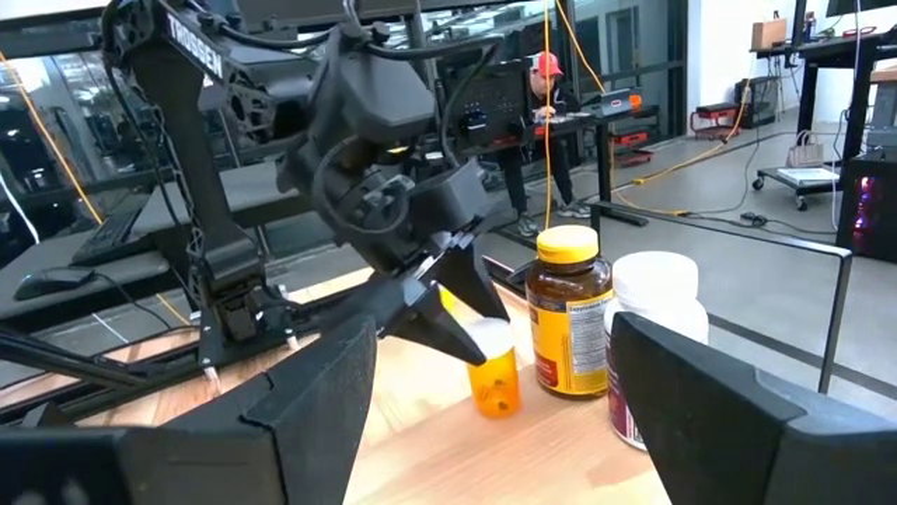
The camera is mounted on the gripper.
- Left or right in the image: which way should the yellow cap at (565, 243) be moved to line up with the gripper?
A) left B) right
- A
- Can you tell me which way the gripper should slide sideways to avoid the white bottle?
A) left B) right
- A
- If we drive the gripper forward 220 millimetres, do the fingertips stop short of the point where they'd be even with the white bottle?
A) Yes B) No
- B
